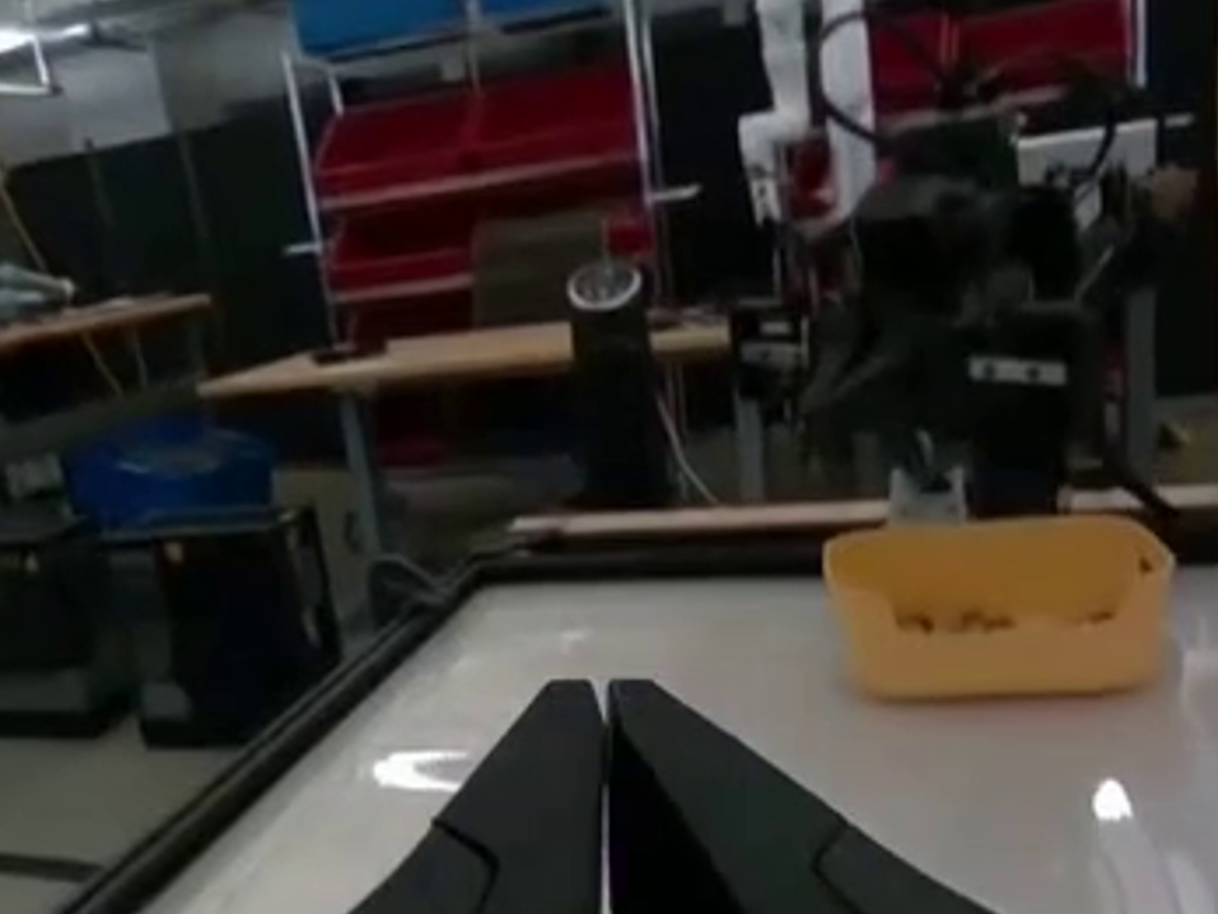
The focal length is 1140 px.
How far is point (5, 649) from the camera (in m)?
2.975
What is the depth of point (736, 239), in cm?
367.5
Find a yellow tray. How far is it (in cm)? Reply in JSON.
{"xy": [1065, 576], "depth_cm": 58.3}
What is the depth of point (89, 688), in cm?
290.8
